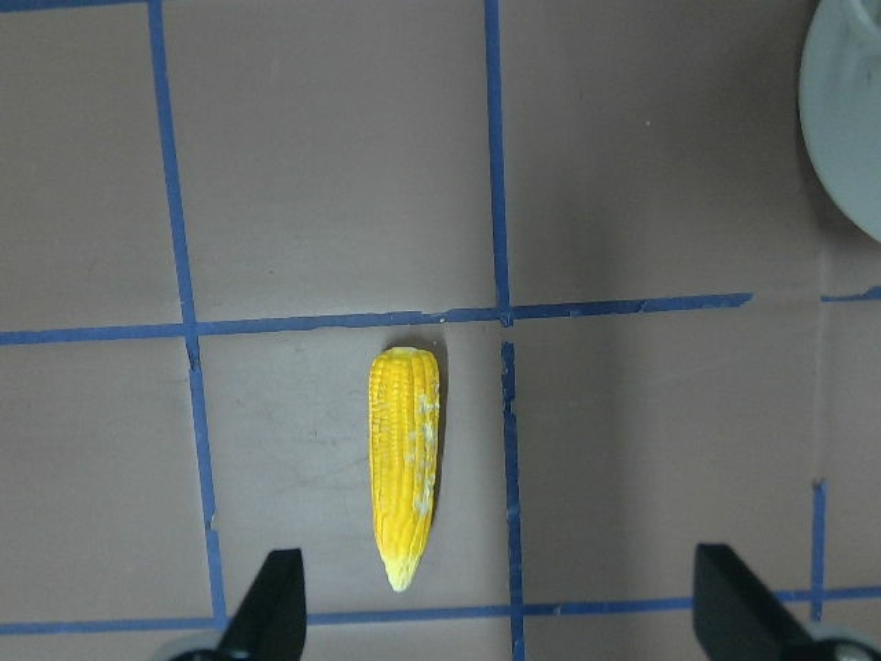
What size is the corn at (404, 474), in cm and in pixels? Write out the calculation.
Real size ≈ 18.2 cm
Opposite edges: (404, 347), (404, 588)
Size in pixels = 588 − 347 = 241 px
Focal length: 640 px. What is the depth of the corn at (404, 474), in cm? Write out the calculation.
Depth = focal length × real size ÷ size in pixels = 640 × 18.2 ÷ 241 = 48.3 cm
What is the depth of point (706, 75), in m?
0.452
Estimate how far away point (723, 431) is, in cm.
48.8
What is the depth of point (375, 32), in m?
0.450
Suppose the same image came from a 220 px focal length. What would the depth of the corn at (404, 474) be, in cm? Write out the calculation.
Depth = focal length × real size ÷ size in pixels = 220 × 18.2 ÷ 241 = 16.6 cm
